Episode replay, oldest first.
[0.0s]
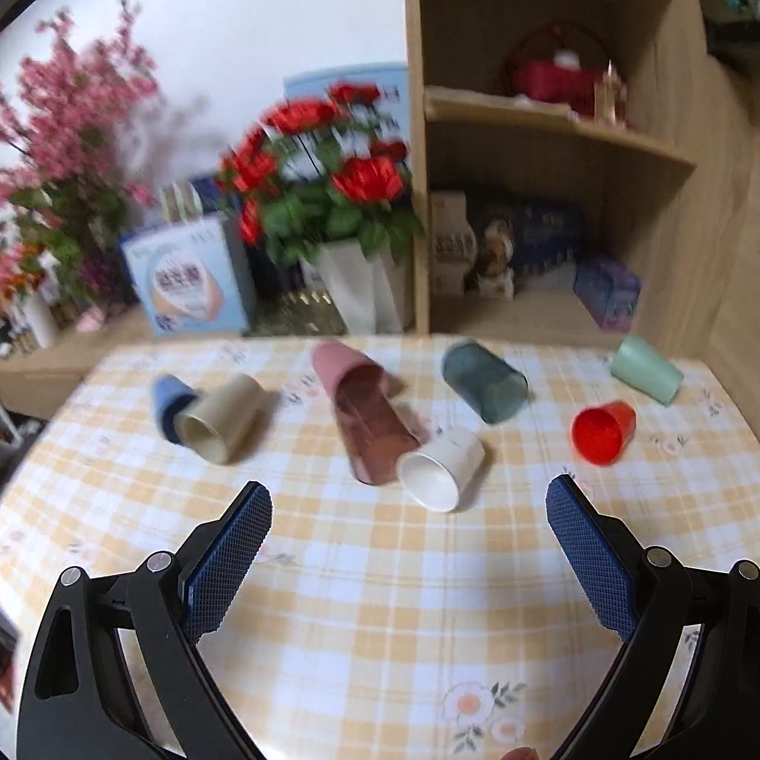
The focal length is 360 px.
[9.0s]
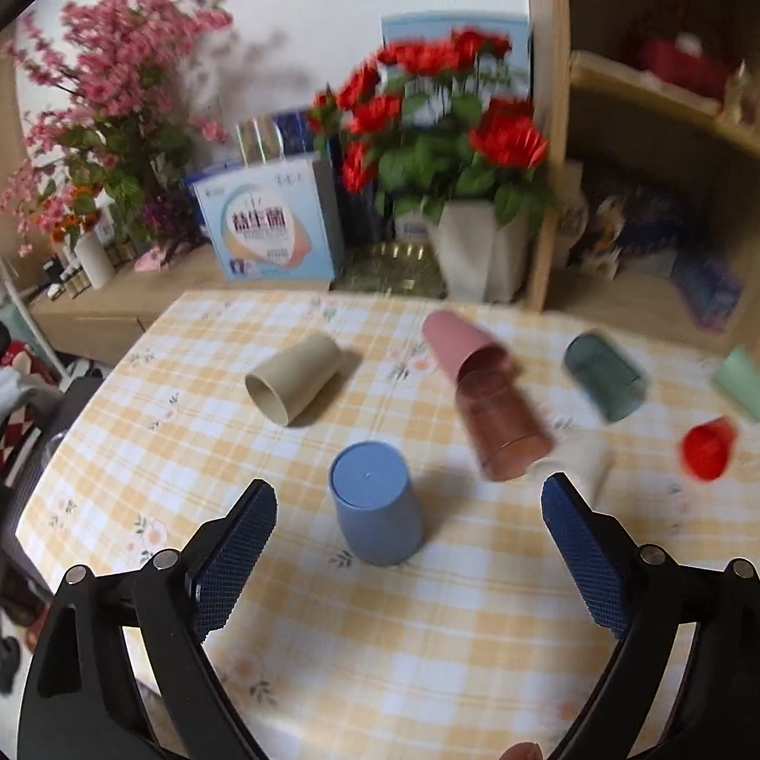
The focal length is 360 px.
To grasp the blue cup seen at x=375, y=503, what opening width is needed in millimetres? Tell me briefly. Side to side, the width of the blue cup seen at x=375, y=503 is about 55 millimetres.
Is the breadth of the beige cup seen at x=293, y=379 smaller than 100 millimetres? Yes.
